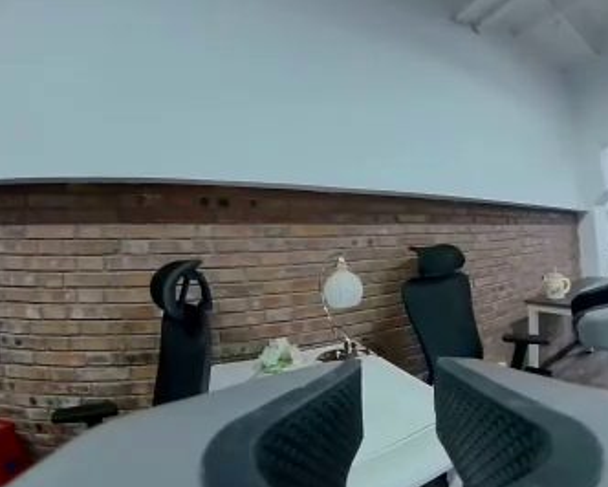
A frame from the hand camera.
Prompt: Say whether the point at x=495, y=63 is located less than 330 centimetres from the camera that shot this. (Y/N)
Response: Y

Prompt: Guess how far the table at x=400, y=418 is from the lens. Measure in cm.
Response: 56.8

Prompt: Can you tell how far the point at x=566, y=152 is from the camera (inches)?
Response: 64.8

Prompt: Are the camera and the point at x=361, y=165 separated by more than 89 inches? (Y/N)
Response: N

